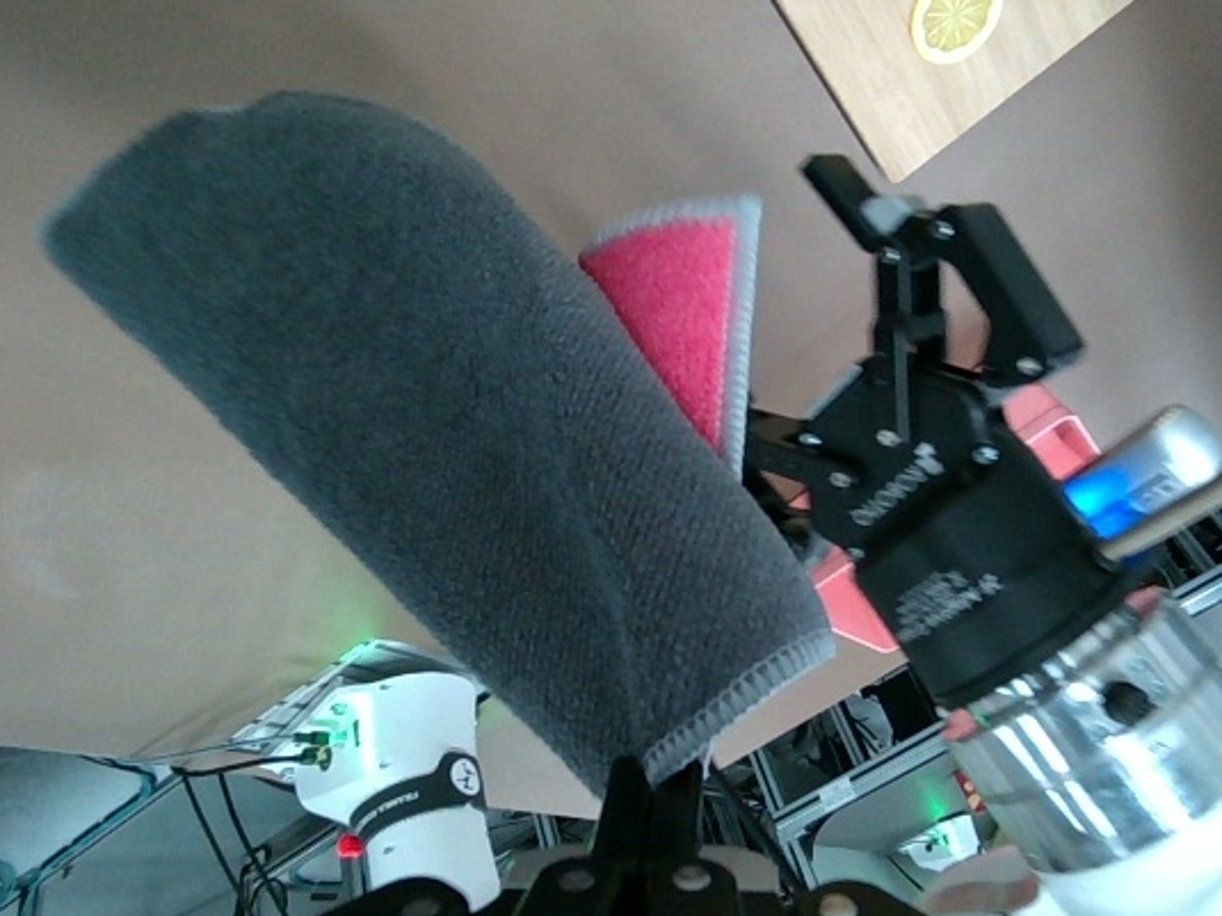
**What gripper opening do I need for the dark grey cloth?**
78 mm

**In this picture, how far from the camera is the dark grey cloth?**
193 mm

